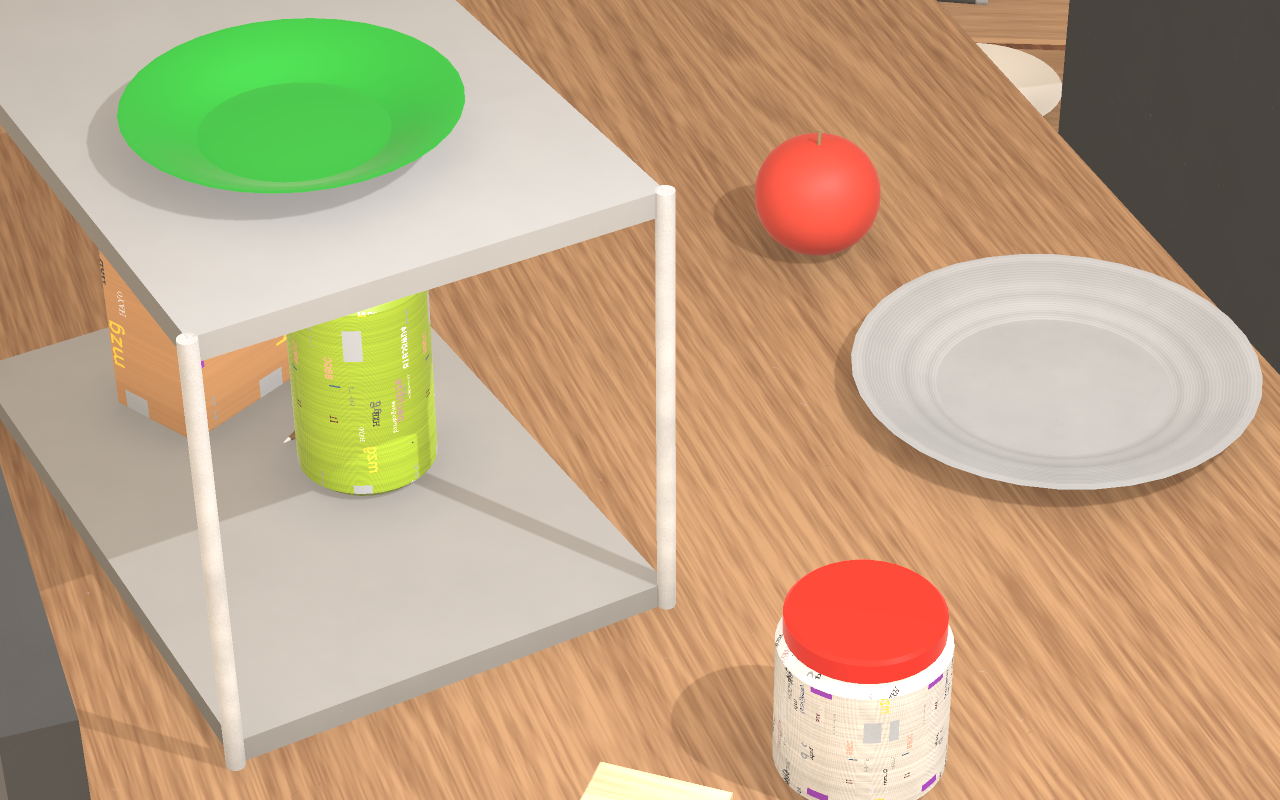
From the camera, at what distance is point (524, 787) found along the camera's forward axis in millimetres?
1531

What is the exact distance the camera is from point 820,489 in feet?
5.675

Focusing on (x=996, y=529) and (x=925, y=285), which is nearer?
(x=996, y=529)

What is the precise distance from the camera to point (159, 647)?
1.615 metres

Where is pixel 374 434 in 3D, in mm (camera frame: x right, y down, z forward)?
(-147, 19, 1673)

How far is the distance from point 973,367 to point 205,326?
581mm

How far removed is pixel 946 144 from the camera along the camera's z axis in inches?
80.22

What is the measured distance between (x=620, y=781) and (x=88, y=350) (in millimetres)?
534

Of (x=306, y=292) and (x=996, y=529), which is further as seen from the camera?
(x=996, y=529)

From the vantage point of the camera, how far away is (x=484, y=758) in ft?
5.081

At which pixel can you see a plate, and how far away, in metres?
(291, 105), 1.555 metres

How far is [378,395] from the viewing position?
1658 millimetres

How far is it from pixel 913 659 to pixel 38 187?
2.635ft

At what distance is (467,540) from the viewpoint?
65.78 inches

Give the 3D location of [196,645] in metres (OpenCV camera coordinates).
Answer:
(-0.234, 0.130, 1.600)

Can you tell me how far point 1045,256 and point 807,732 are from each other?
50.5cm

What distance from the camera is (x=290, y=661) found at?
158.9 centimetres

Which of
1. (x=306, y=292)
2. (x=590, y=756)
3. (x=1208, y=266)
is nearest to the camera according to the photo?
(x=306, y=292)
